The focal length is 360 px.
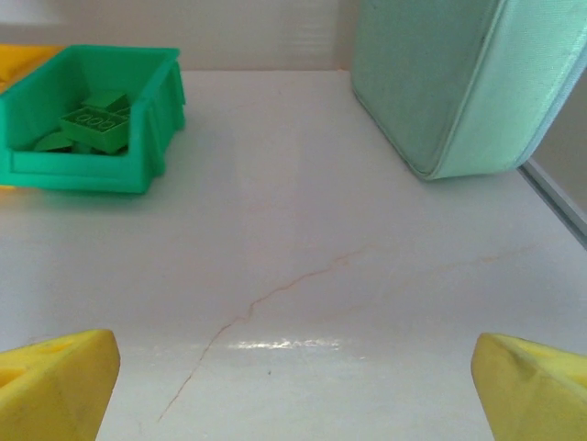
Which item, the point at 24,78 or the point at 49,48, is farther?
the point at 49,48

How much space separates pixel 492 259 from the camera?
0.286 metres

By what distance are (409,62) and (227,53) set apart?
32.5cm

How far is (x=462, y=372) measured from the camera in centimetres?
21.8

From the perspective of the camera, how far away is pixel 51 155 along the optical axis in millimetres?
293

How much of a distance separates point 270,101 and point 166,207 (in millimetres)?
228

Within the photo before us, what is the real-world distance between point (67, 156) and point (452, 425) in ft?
1.094

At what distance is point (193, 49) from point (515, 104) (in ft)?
1.526

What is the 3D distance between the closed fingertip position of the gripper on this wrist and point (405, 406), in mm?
144

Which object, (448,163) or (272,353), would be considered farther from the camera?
(448,163)

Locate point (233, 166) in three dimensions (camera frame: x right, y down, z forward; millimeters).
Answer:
(-59, -54, 366)

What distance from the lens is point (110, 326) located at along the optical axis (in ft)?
0.763

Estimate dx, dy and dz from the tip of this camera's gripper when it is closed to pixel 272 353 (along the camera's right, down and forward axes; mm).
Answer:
(-13, 49, 129)

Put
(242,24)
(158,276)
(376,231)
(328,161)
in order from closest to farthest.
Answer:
(158,276)
(376,231)
(328,161)
(242,24)

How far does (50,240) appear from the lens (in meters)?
0.286

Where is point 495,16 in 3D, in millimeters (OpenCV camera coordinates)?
(139, -139, 242)

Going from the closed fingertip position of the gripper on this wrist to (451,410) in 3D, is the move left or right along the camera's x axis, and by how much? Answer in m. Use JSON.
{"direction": "right", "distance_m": 0.089}

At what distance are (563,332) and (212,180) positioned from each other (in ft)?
0.995

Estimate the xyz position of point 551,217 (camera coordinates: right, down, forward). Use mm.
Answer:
(238, -3, 327)

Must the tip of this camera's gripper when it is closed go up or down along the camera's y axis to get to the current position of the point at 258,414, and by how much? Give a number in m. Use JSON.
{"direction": "down", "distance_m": 0.073}

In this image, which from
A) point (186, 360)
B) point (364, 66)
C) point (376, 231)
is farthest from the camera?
point (364, 66)

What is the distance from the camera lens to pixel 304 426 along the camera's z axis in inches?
7.62

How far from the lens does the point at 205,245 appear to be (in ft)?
0.941

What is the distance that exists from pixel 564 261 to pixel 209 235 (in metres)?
0.288

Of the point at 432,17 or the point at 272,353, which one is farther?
the point at 432,17

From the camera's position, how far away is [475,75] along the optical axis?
26.7cm

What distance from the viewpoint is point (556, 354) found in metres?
0.078
